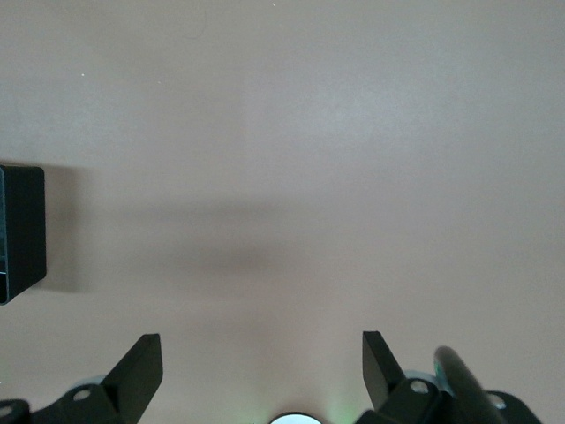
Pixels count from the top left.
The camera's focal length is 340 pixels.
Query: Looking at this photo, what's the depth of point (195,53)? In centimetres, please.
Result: approximately 58.5 centimetres
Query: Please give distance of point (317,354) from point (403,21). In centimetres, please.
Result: approximately 62.3 centimetres
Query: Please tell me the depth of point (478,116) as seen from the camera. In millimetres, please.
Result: approximately 580 millimetres
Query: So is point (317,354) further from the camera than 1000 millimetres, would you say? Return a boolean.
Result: false
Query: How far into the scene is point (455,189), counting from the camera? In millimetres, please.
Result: approximately 605 millimetres
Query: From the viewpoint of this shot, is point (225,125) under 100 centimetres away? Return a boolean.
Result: true
